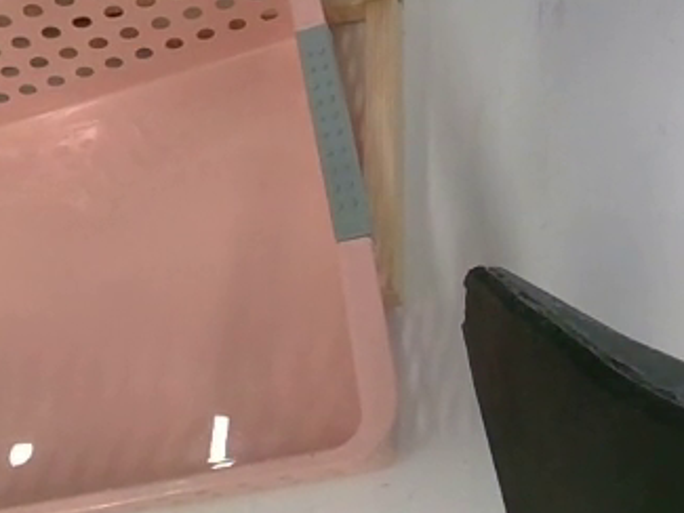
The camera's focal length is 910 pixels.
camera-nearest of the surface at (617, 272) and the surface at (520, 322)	surface at (520, 322)
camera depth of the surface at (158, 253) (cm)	38.4
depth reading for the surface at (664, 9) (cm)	37.4
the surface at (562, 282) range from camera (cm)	34.7
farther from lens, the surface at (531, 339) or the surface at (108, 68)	surface at (108, 68)
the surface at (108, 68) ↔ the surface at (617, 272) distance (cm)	22.9
